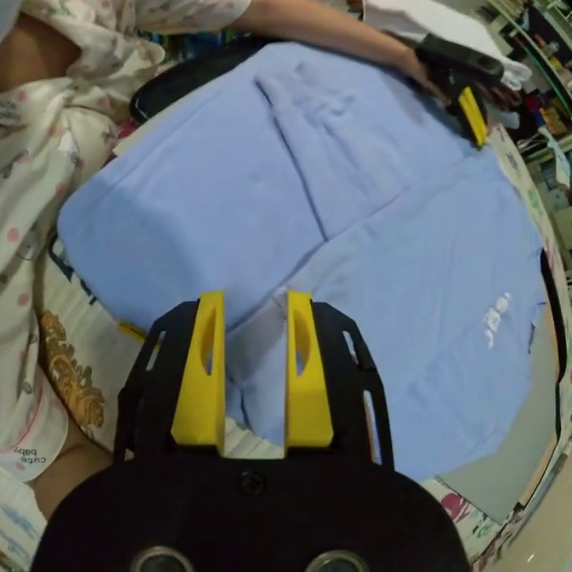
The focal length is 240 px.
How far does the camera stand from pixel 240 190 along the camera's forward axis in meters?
0.297

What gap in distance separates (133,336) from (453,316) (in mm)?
492

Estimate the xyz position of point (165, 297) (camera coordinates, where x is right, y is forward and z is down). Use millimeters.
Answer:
(-140, 256, 12)

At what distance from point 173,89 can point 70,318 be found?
1.327ft

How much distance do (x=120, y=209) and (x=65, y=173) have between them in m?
0.090

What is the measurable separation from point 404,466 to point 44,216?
0.677 metres

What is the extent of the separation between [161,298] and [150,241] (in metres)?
0.071

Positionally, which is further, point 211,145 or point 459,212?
point 459,212

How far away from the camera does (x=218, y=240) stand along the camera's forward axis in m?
0.284

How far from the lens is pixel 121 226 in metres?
0.239

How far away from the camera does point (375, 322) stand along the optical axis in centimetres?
31.1

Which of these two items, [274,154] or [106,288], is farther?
[274,154]

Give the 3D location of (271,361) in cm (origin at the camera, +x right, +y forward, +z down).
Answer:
(-1.5, 26.5, 8.6)

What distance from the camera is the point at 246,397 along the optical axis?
257 millimetres

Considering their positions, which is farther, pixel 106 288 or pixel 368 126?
pixel 368 126

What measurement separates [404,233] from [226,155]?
0.277 meters

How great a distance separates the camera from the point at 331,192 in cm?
31.8

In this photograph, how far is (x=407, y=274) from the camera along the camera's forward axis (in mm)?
331

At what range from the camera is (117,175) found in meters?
0.238

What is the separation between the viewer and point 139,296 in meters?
0.245

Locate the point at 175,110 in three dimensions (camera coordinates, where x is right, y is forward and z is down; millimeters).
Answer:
(-155, 281, -267)
